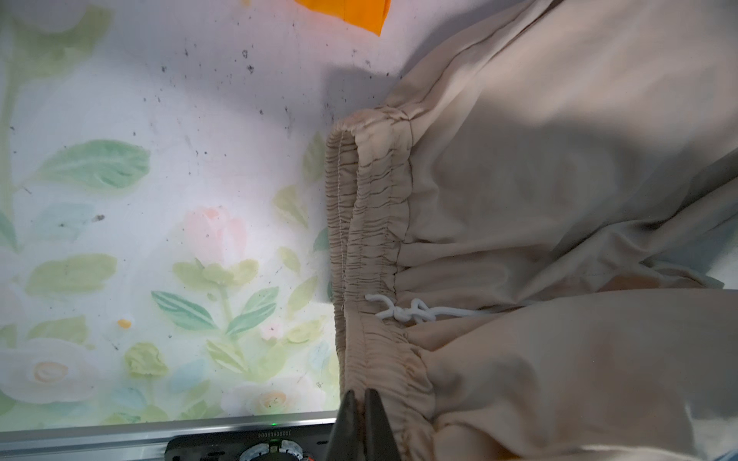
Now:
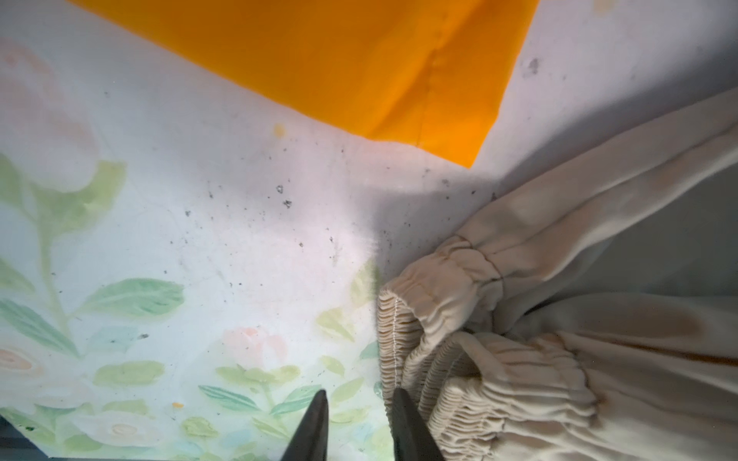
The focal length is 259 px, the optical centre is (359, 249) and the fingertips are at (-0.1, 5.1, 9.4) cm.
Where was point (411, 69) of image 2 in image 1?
out of view
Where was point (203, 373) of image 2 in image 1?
[159, 272]
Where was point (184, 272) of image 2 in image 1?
[153, 135]
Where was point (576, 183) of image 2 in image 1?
[445, 52]
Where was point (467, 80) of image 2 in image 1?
out of view
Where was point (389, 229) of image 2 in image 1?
[331, 103]
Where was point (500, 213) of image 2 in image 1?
[404, 85]
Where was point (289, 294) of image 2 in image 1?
[250, 167]
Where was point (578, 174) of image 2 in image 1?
[447, 51]
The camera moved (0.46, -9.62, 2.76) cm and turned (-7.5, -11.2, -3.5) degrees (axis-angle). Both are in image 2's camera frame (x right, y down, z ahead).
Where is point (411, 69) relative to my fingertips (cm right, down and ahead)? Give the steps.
Match in image 1: out of view, so can't triangulate
Estimated depth ≈ 7.5 cm
Right of the camera ≈ 1.5 cm
Down from the camera ≈ -4.9 cm
Offset = (right, down, depth) − fingertips = (1.5, -4.9, 7.5) − (-0.1, 5.1, 9.4) = (1.6, -10.0, -1.9) cm
If I closed now, would that point be between the fingertips? no
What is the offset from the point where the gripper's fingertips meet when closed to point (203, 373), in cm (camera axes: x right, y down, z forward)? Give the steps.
Match in image 1: (159, 272)
Lens distortion: small
Corrected for the turn = (159, 272) rotated by (7.5, 11.2, 3.5) degrees = (230, 228)
Parallax in y = 228 − 373 = -145 px
Pixels from centre = 228 − 249 = -21 px
Depth = (focal length × move down − pixels from centre × move ahead) / parallax = (259 × (-9.62) − (-21) × 2.76) / (-145) = (-2491.58 − (-57.96)) / (-145) = -2433.62 / (-145) = 16.8 cm
Right of the camera ≈ -10.1 cm
Down from the camera ≈ 7.4 cm
Offset = (right, down, depth) − fingertips = (-10.1, 7.4, 16.8) − (-0.1, 5.1, 9.4) = (-10.0, 2.3, 7.4) cm
If I closed now, would that point be between the fingertips? no
